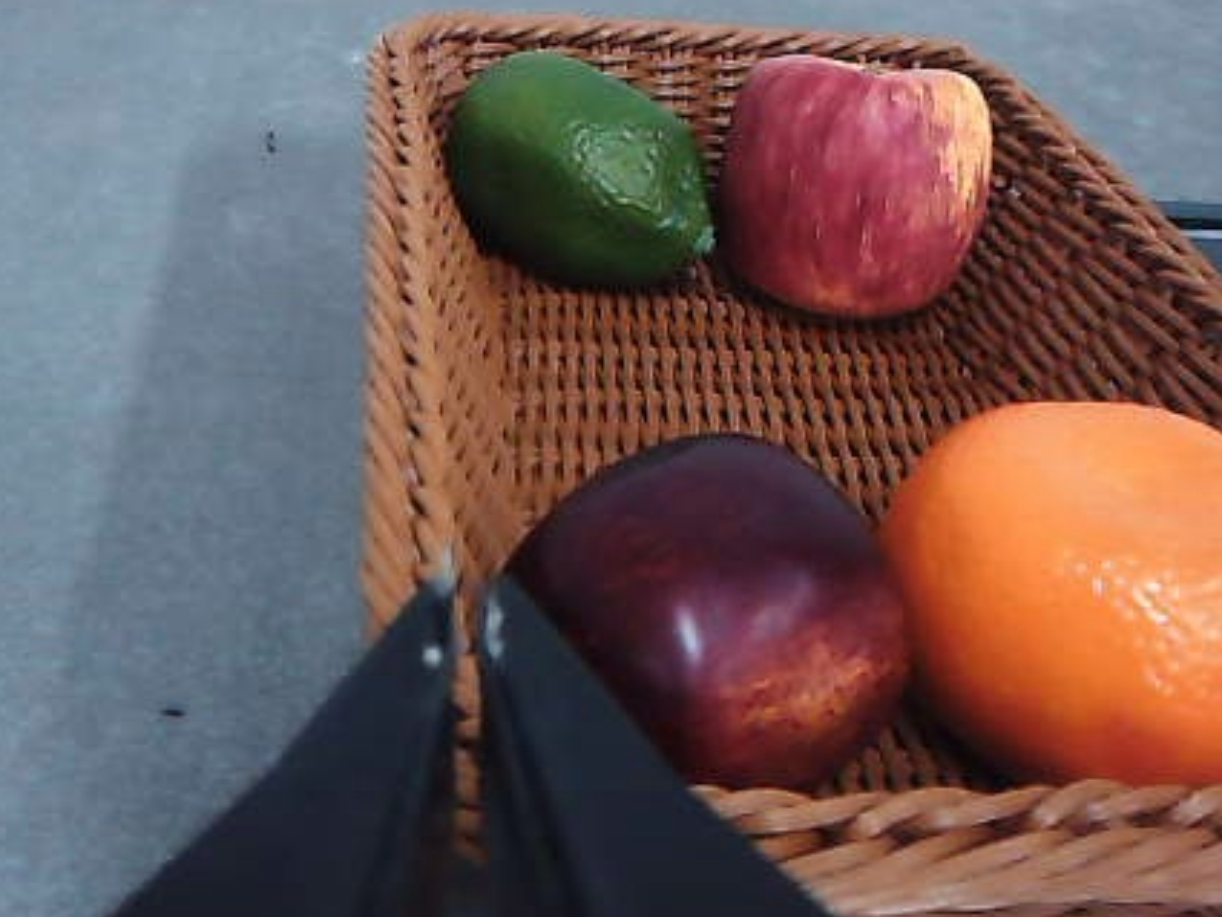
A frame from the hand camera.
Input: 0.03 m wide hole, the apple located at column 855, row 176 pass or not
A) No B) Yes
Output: A
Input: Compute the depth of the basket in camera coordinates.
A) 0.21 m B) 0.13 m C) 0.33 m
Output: C
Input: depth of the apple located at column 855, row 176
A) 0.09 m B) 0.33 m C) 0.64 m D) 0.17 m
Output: B
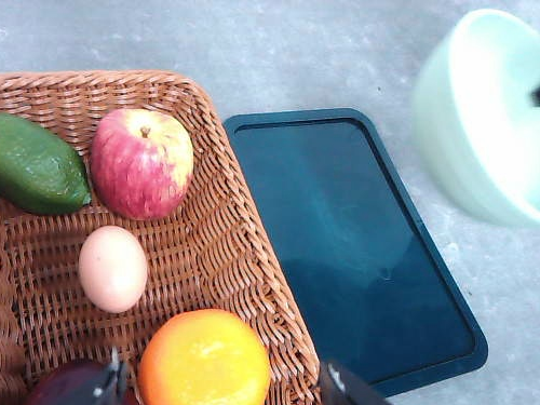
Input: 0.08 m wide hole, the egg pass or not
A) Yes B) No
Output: A
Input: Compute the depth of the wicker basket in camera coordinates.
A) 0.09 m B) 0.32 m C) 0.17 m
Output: B
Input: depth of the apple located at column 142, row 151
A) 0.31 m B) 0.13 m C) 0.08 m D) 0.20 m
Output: A
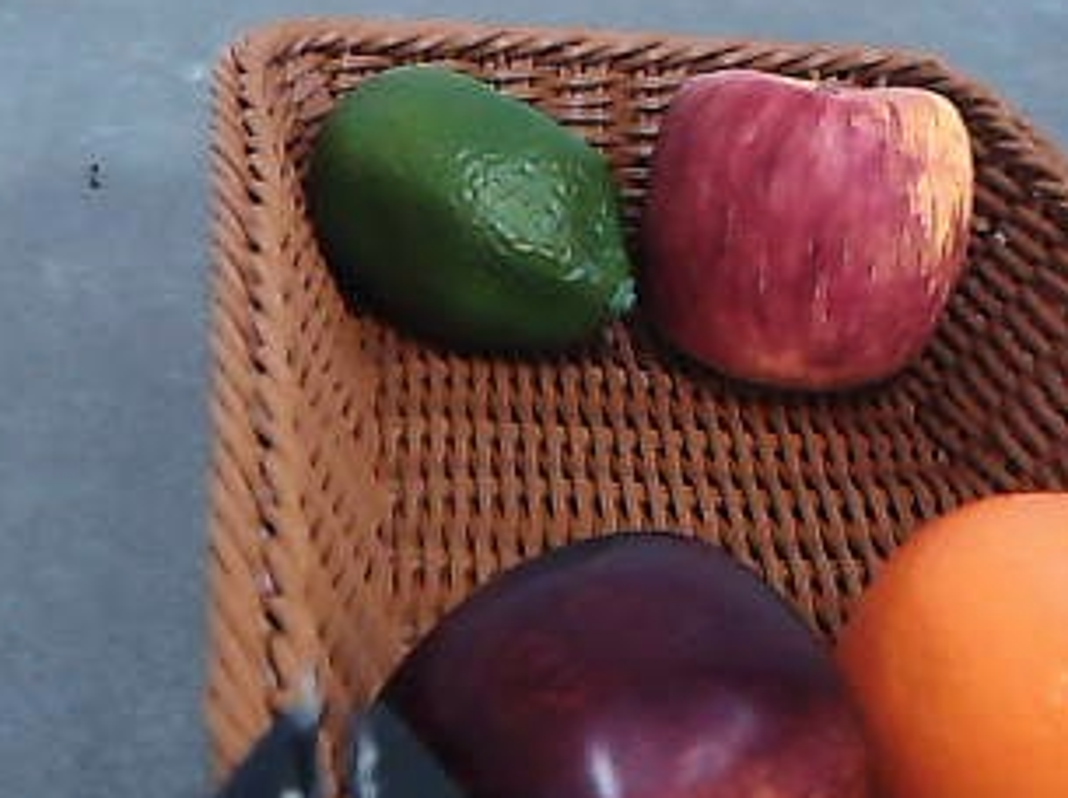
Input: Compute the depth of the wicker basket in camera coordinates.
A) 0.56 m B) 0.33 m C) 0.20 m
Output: B
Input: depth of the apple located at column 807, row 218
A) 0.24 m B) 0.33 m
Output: B
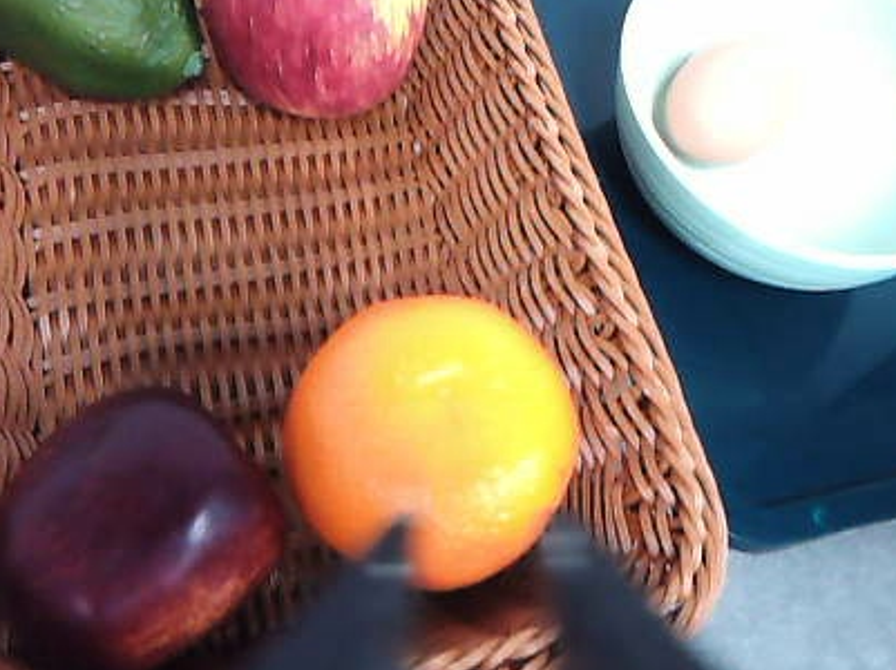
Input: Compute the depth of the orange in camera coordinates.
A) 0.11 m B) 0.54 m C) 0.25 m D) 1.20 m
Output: C
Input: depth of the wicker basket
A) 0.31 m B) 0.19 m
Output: A
